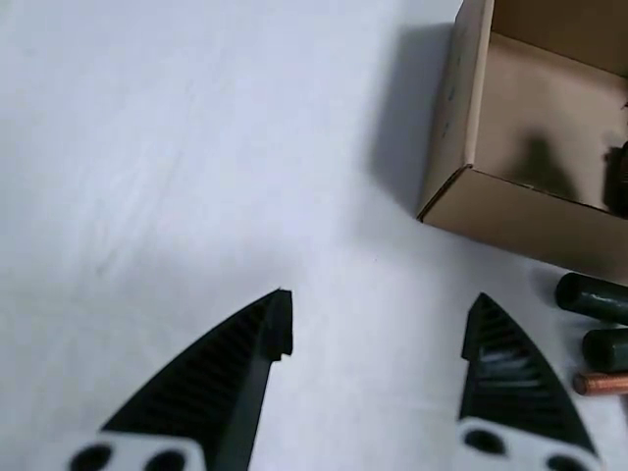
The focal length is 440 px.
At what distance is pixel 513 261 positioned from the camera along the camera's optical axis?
22.7 cm

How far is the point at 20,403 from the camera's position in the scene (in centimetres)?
16.3

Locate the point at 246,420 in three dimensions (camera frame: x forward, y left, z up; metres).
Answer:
(0.095, 0.015, -0.040)

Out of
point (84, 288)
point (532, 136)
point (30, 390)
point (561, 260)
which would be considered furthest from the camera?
point (532, 136)

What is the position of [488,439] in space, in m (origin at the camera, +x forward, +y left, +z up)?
(0.077, -0.030, -0.035)

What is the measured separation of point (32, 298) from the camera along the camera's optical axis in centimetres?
18.1

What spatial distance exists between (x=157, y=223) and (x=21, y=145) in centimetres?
7.8

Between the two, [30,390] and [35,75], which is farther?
[35,75]

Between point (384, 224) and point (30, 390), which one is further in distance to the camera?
point (384, 224)

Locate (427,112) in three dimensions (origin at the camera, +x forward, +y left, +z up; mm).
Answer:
(267, -68, 74)

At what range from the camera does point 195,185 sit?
0.715 ft

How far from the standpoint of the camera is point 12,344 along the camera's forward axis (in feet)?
0.563

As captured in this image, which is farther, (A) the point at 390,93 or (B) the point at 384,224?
(A) the point at 390,93

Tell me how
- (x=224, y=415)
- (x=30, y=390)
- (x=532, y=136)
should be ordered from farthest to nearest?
(x=532, y=136), (x=30, y=390), (x=224, y=415)

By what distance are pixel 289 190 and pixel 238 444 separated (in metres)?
0.151

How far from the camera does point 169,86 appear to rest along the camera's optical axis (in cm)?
24.4

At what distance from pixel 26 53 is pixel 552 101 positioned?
31.2 cm

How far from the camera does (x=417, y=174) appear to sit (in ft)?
0.799

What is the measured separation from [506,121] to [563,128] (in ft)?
0.124

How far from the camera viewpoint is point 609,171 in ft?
0.868

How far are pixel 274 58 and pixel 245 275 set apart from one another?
0.142 meters

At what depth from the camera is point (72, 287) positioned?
0.186 meters

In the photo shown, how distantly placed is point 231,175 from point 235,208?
0.065ft
